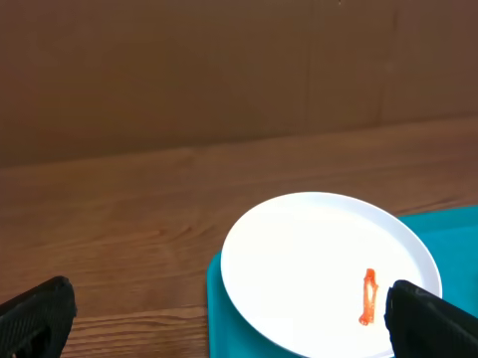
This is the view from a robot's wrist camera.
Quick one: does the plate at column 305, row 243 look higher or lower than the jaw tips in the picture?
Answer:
higher
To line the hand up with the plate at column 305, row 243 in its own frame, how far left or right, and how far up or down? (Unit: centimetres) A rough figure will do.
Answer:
8 to the right / 13 down
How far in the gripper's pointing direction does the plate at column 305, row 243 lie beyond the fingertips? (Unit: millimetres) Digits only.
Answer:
201
